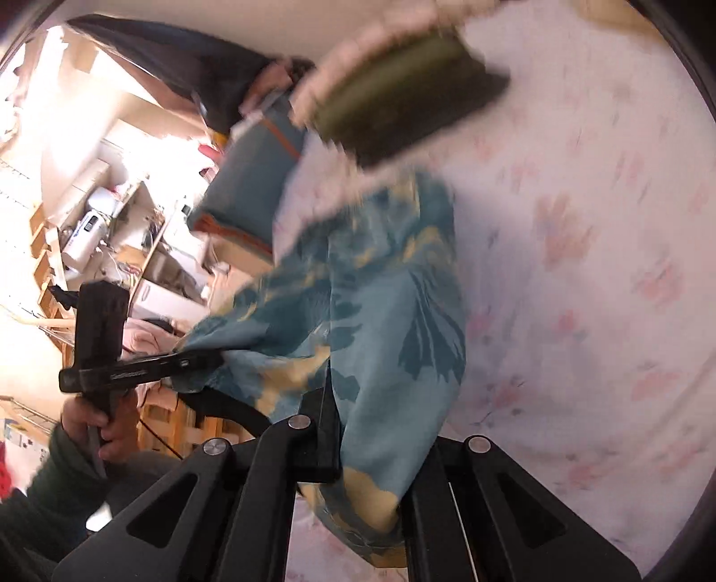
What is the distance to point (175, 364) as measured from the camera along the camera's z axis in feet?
0.607

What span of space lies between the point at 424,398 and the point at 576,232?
0.226 metres

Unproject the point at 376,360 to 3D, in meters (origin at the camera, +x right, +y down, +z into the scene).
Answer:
(0.010, 0.022, 0.092)

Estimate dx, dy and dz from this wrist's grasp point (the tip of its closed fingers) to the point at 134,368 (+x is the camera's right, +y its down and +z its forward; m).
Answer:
(-0.157, 0.016, 0.022)

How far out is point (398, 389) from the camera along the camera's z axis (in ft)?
0.276

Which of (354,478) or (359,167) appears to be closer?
(354,478)

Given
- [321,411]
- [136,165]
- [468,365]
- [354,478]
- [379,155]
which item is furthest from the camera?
[136,165]

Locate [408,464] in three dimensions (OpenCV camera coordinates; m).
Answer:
(0.017, 0.046, 0.065)

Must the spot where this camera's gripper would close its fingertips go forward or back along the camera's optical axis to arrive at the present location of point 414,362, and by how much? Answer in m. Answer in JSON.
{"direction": "back", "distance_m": 0.039}

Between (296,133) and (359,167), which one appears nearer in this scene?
(359,167)

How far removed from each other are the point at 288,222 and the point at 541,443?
0.560 metres

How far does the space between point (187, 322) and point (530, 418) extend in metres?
2.550

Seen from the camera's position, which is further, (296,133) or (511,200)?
(296,133)

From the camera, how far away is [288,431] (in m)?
0.078

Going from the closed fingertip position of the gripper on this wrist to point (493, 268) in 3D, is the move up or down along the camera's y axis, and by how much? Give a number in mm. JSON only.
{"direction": "up", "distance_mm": 64}

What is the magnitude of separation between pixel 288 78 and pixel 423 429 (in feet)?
4.091

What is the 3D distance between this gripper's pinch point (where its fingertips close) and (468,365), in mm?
140

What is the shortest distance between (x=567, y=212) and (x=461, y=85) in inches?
10.04

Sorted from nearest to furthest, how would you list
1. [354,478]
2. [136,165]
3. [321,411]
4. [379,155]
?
1. [354,478]
2. [321,411]
3. [379,155]
4. [136,165]

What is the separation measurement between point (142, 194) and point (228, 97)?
246.6 centimetres

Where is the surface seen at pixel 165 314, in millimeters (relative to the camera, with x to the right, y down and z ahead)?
(-1621, 151, 2060)

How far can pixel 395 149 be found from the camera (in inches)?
15.99

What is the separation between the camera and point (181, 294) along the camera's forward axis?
2.432 m

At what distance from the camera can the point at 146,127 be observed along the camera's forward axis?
188.7cm

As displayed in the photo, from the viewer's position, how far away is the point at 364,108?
0.347m

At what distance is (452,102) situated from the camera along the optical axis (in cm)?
31.9

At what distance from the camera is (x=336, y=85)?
1.141 feet
